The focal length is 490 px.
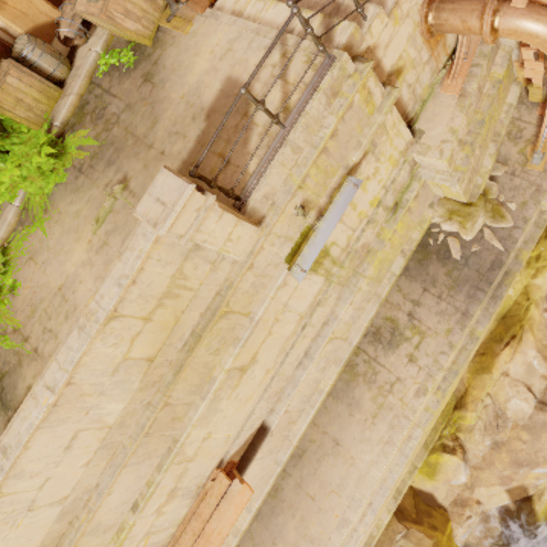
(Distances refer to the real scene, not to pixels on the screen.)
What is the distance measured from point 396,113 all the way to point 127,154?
167 inches

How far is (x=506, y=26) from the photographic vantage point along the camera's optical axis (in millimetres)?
6205

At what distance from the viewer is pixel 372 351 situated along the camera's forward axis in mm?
9626

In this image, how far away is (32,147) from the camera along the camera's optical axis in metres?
8.39

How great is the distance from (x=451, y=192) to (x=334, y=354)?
149 inches

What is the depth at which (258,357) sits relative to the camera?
26.2ft

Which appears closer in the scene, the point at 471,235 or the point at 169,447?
the point at 169,447

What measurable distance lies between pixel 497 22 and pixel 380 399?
672 cm

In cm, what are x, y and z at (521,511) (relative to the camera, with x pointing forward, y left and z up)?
(1030, -505, -471)

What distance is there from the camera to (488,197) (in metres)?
8.93

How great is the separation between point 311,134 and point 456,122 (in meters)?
3.14

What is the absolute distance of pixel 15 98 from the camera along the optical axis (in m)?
8.04

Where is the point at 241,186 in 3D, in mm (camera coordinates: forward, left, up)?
(6251, 402, 1153)

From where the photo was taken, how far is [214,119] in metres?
6.76

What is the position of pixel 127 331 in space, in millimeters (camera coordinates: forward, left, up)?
(5753, 1616, -598)

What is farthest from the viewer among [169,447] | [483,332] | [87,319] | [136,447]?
[483,332]

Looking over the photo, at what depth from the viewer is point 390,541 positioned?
34.1 feet

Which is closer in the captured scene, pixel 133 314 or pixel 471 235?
pixel 133 314

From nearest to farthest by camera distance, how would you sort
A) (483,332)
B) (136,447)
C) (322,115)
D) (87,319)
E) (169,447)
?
1. (87,319)
2. (322,115)
3. (136,447)
4. (169,447)
5. (483,332)

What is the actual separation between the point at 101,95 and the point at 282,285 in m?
4.53

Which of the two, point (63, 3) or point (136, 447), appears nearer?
point (136, 447)

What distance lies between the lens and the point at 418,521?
10.6 m

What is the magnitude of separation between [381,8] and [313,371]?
6.23m
